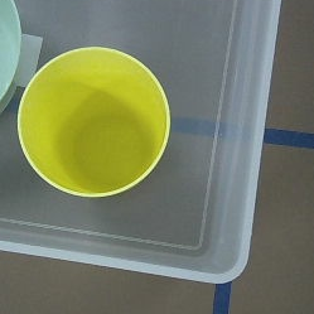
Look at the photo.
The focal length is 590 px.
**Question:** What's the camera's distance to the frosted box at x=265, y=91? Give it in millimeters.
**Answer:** Around 283 mm.

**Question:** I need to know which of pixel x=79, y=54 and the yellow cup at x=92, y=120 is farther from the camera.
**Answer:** The yellow cup at x=92, y=120.

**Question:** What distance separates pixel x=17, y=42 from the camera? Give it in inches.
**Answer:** Around 14 in.

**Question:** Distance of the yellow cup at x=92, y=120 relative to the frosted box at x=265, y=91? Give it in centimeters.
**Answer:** Around 13 cm.

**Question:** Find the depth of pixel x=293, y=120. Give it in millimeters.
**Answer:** Around 377 mm.

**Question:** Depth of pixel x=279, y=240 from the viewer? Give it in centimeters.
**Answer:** Around 36 cm.

